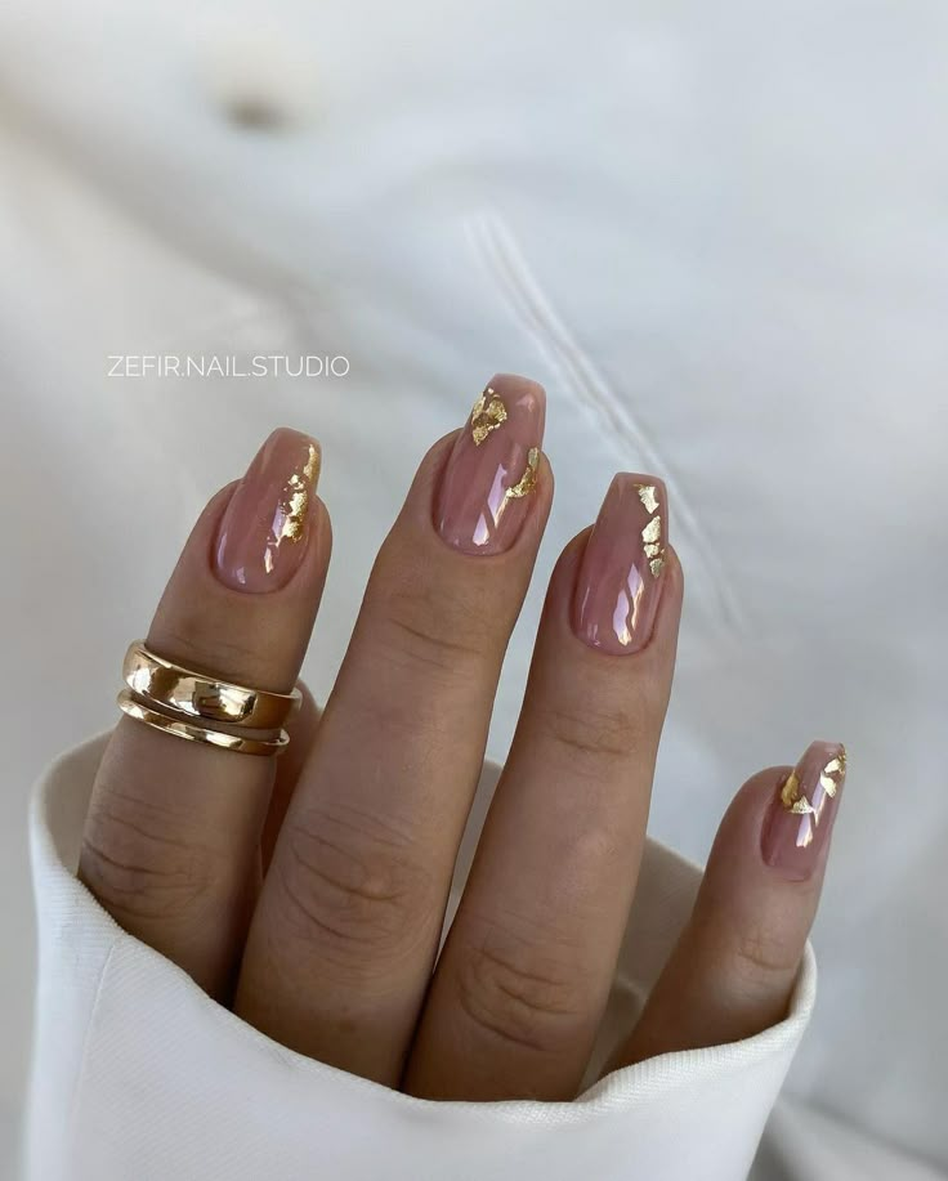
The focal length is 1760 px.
1. length the stacked gold ring at (204, 705) please
around 1.9 cm
2. I'd like the distance from the camera to the stacked gold ring at (204, 705).
around 19.7 cm
